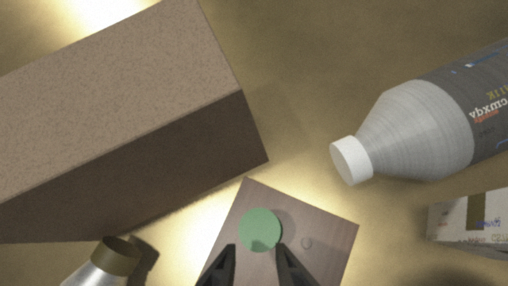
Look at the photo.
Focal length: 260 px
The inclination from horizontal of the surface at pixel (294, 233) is 0°.
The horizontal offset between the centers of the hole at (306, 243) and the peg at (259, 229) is 0.029 metres.
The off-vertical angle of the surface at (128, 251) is 0°.
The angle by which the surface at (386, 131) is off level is 33°.
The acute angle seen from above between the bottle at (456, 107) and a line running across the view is 22°.
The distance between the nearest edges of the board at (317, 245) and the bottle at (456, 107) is 0.023 metres.
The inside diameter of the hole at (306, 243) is 0.007 metres.
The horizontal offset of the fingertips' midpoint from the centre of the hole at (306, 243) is 0.027 metres.
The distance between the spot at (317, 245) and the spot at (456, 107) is 0.114 metres.
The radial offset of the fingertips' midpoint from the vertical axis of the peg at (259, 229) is 0.011 metres.
